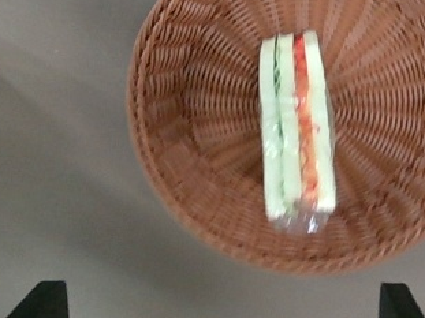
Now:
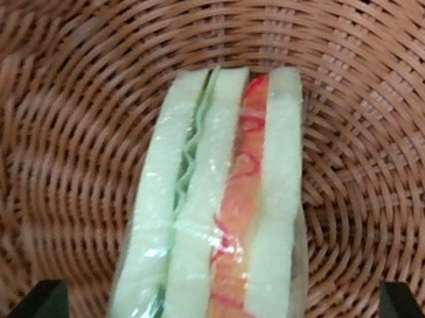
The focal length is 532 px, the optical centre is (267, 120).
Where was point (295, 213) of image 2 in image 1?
[324, 87]
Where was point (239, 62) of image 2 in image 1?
[286, 31]
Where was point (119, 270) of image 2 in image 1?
[260, 121]
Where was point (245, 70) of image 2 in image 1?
[291, 34]
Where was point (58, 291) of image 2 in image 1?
on the gripper
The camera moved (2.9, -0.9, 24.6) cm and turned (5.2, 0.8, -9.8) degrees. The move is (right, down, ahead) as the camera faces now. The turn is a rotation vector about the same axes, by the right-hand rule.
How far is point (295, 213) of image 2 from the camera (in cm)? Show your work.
Same point in image 1: (324, 87)
Lens distortion: small
Without the rotation = (324, 87) rotated by (-5.2, -0.8, 9.8) degrees = (317, 145)
Disparity in y = 145 - 213 = -68 px
Pixels from centre = 145 - 120 = 25 px
Depth = (focal length · move down - pixels from centre · move ahead) / disparity = (532 · (-0.9) - 25 · 24.6) / (-68) = (-478.8 - 615) / (-68) = -1093.8 / (-68) = 16.1 cm
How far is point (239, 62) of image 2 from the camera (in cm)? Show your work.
Same point in image 1: (286, 31)
Lens distortion: small
Without the rotation = (286, 31) rotated by (-5.2, -0.8, 9.8) degrees = (289, 84)
Disparity in x = 289 - 239 = 50 px
Pixels from centre = 289 - 267 = 22 px
Depth = (focal length · move right - pixels from centre · move ahead) / disparity = (532 · 2.9 - 22 · 24.6) / 50 = (1542.8 - 541.2) / 50 = 1001.6 / 50 = 20.0 cm
